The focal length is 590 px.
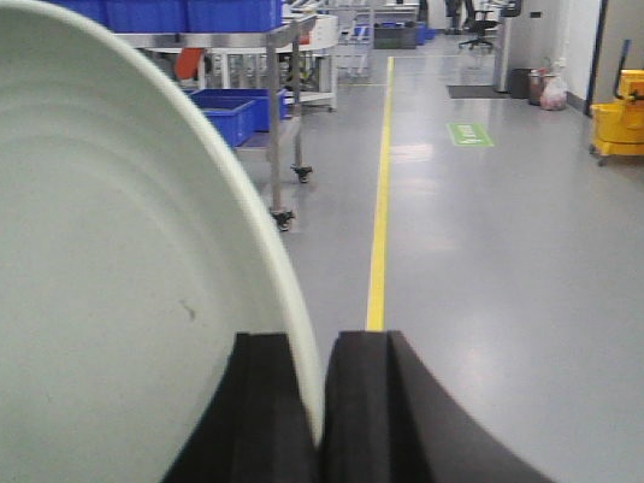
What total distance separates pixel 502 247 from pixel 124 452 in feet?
8.183

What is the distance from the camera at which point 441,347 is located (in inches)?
73.96

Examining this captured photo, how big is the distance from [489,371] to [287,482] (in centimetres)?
179.5

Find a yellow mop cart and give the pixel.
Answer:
(625, 110)

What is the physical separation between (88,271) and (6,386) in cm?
4.1

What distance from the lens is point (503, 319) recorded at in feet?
6.645

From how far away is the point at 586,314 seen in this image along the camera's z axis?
204.6 cm

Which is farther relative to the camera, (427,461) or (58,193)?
(58,193)

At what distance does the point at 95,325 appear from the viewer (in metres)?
0.156

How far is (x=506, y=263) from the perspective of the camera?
2384 millimetres

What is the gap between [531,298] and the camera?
84.65 inches

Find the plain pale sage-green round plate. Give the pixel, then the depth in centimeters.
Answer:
[92, 280], 15.6 centimeters

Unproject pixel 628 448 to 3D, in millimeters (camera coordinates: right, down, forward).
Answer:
(752, 507, 1508)

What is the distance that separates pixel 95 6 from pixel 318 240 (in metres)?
1.357

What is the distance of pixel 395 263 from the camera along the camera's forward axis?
239.9cm

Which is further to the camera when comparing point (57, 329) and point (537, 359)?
point (537, 359)

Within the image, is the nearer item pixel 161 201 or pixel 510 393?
pixel 161 201

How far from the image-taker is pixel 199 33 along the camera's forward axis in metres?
2.418

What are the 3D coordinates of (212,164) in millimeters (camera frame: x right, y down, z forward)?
(-23, -16, 126)

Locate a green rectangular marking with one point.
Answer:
(468, 135)
